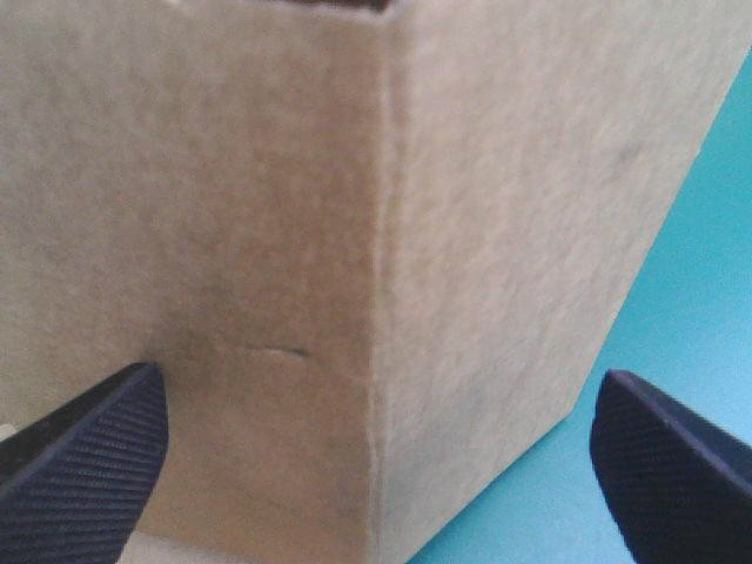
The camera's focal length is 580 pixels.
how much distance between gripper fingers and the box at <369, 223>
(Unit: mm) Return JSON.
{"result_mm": 58}

